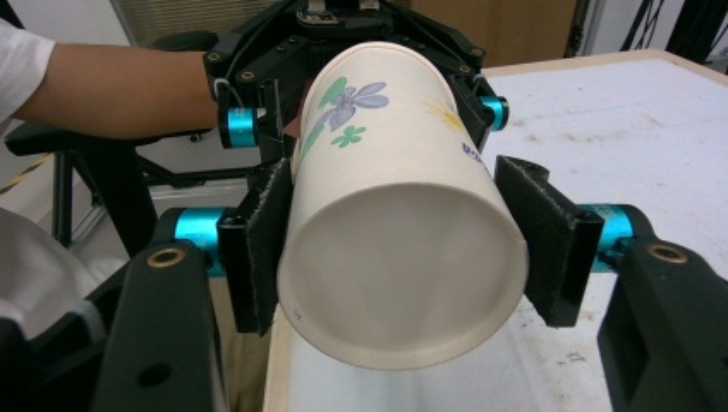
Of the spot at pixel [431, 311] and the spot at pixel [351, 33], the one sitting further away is the spot at pixel [351, 33].
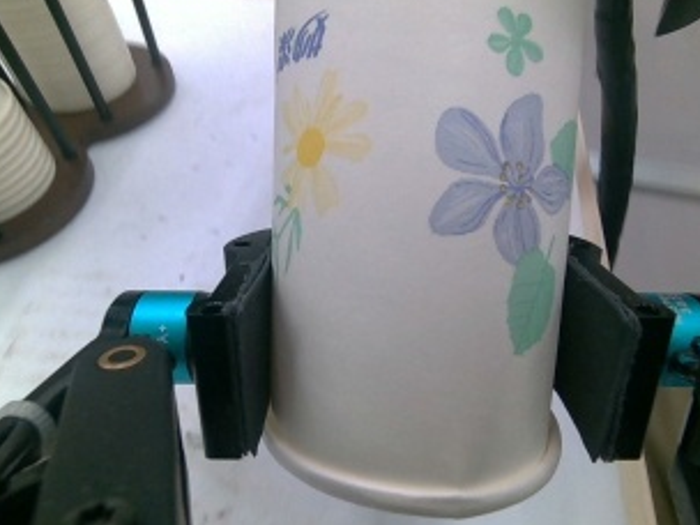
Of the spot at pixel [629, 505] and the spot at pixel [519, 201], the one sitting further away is the spot at pixel [629, 505].
